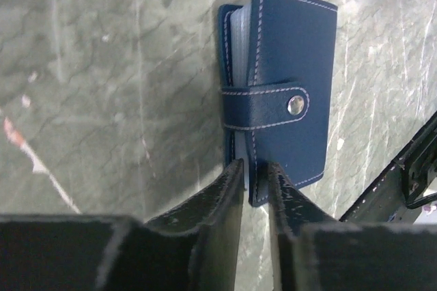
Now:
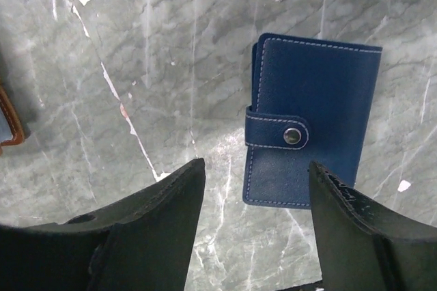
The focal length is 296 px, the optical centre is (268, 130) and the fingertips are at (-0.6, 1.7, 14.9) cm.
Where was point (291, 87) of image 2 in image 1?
[286, 50]
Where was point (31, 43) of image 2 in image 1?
out of view
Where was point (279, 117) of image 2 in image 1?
[282, 86]
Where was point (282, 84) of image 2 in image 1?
[279, 47]
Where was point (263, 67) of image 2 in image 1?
[261, 28]
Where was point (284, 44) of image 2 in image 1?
out of view
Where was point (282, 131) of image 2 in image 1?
[287, 102]
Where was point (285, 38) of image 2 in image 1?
out of view
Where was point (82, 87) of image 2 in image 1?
out of view
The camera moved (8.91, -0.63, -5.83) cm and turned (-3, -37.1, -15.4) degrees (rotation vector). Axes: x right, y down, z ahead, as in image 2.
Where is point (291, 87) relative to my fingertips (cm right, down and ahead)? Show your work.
Match in image 1: (286, 50)
Lens distortion: small
Without the rotation = (286, 50) rotated by (3, 37.1, 15.4) degrees = (558, 45)
Disparity in x = 558 - 291 = 267 px
Pixels from centre = 558 - 268 = 290 px
Depth = (focal length * move right - pixels from centre * move ahead) / disparity = (296 * 8.91 - 290 * (-5.83)) / 267 = (2637.36 - (-1690.7)) / 267 = 4328.06 / 267 = 16.2 cm
Right of the camera = (x - centre x) * depth / focal length = (291 - 268) * 16.2 / 296 = 1.3 cm
Down from the camera = (y - centre y) * depth / focal length = (87 - 130) * 16.2 / 296 = -2.4 cm
Offset = (right, down, depth) - fingertips = (1.3, -2.4, 16.2) - (-0.6, 1.7, 14.9) = (1.9, -4.1, 1.3) cm
Between the fingers? no
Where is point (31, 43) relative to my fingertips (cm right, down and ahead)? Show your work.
Match in image 1: out of view, so can't triangulate
Depth ≈ 17.8 cm
Right of the camera ≈ -14.4 cm
Down from the camera ≈ -5.3 cm
Offset = (right, down, depth) - fingertips = (-14.4, -5.3, 17.8) - (-0.6, 1.7, 14.9) = (-13.8, -7.0, 2.9) cm
Between the fingers? no
